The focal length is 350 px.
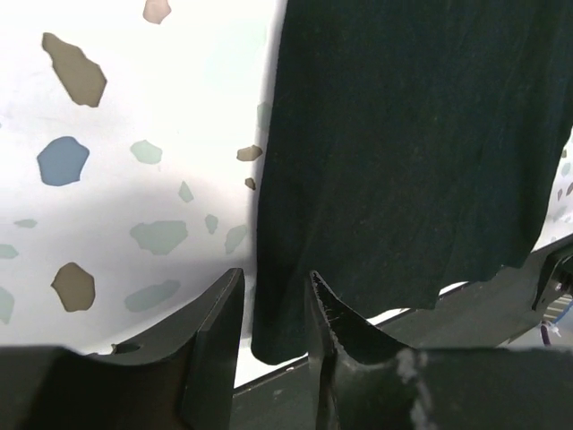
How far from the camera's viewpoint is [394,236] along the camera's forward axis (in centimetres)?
18.5

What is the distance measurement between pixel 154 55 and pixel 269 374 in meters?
0.167

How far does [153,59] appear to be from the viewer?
10.2 centimetres

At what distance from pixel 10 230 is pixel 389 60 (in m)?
0.145

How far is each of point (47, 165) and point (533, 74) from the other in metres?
0.236

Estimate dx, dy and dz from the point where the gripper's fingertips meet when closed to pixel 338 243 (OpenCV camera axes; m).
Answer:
(0.030, -0.012, 0.019)

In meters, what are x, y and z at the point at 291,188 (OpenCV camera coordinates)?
(0.000, -0.012, 0.143)

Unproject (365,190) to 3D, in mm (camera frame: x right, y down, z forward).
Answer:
(34, -13, 163)

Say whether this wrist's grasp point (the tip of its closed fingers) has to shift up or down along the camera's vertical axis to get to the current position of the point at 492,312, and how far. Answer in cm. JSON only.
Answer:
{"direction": "down", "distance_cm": 6.5}

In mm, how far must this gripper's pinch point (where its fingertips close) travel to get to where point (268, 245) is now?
13

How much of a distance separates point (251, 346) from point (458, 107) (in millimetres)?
159

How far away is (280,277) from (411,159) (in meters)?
0.085

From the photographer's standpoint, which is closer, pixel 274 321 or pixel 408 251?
pixel 274 321

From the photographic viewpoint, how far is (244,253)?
151 mm

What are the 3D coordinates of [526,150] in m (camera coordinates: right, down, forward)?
(0.151, -0.043, 0.222)

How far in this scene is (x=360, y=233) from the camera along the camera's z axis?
0.171 metres

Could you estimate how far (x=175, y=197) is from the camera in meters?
0.124

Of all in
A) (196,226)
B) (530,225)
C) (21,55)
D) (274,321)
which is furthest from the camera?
(530,225)

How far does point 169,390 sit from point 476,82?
0.612ft

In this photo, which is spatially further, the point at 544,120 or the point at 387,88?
the point at 544,120

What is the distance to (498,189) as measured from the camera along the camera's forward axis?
22.6 centimetres

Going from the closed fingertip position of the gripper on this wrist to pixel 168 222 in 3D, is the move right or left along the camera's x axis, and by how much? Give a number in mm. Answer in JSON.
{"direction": "left", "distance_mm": 37}

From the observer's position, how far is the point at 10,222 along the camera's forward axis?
0.101 metres

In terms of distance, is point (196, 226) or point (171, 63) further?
point (196, 226)

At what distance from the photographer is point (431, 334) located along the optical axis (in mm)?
279

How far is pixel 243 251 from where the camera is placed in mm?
150

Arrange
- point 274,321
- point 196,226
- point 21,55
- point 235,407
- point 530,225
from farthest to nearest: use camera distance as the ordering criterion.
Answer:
1. point 530,225
2. point 235,407
3. point 274,321
4. point 196,226
5. point 21,55
